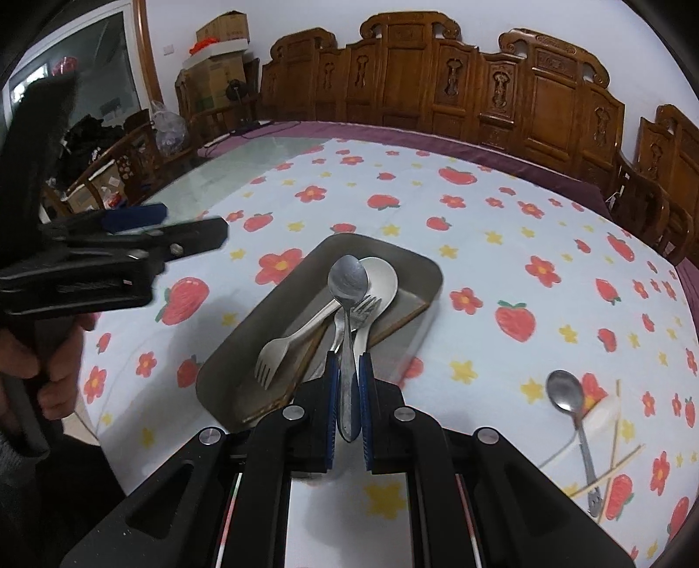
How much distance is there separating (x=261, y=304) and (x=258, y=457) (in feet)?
0.548

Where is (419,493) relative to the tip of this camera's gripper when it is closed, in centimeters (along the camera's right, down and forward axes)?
(1.5, 1.0, -8.1)

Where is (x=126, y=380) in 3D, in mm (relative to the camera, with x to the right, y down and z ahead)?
(-259, 100, 223)

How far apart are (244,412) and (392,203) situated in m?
0.353

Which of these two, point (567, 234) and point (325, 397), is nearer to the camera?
point (325, 397)

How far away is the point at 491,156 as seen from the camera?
840mm

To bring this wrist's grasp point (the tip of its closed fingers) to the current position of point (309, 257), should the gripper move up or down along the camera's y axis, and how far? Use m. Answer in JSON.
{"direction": "up", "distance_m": 0.072}

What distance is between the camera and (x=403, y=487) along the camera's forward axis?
0.157 meters

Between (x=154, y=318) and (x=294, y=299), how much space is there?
0.205 meters

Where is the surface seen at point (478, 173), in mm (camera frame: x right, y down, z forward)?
(276, -256, 480)

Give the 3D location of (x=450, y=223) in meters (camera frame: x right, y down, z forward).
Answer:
(0.147, -0.102, 0.358)

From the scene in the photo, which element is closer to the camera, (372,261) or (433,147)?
(372,261)

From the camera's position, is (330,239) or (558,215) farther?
(558,215)

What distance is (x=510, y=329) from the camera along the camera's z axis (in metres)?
0.237

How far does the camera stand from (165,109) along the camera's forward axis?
1.253 m

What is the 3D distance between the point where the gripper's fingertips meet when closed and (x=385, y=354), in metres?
0.110

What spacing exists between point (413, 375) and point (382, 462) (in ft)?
0.529

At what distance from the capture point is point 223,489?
2.11 inches

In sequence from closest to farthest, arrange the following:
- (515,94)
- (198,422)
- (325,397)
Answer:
(325,397), (198,422), (515,94)

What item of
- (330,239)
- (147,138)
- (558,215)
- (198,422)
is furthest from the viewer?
(147,138)

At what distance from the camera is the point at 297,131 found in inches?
46.87

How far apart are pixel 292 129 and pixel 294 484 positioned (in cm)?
153.4

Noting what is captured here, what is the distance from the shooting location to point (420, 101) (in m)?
0.988

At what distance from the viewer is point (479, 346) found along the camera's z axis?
23.0cm

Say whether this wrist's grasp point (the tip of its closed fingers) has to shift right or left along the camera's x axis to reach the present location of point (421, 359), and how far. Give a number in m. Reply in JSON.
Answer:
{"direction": "right", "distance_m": 0.064}

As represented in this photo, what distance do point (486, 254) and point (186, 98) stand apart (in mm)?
2034

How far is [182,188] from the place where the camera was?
22.74 inches
